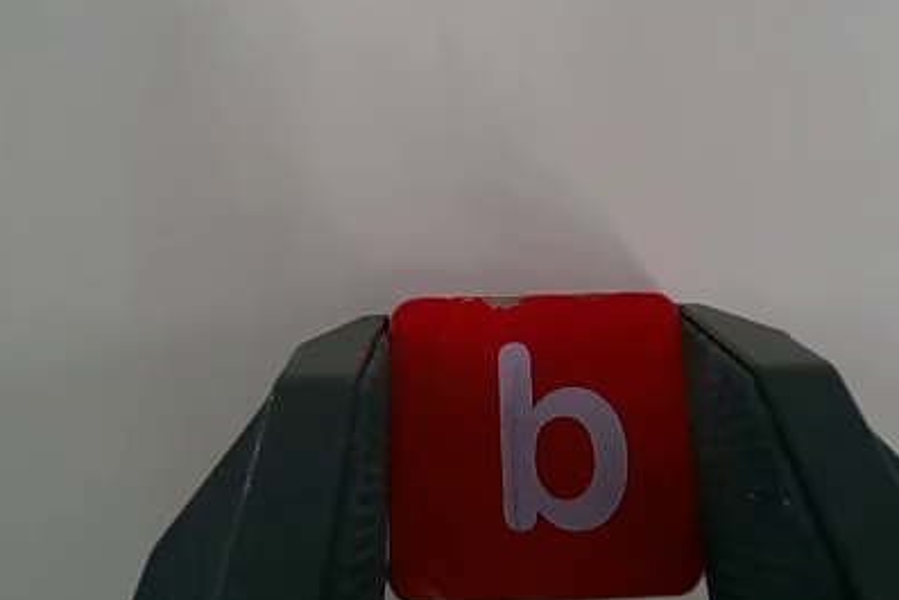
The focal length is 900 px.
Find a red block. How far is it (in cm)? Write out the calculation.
Pixel: (537, 410)
Edge pixels: (538, 296), (546, 597)
Span in pixels = sqrt((546 - 538)**2 + (597 - 296)**2) = 301 px
Physical span ~ 3.0 cm
Distance from the camera = focal length * physical span / span in pixels = 900 * 3.0 / 301 = 9.0 cm
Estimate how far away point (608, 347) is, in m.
0.09
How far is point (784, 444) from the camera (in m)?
0.07
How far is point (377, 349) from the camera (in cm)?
8.6
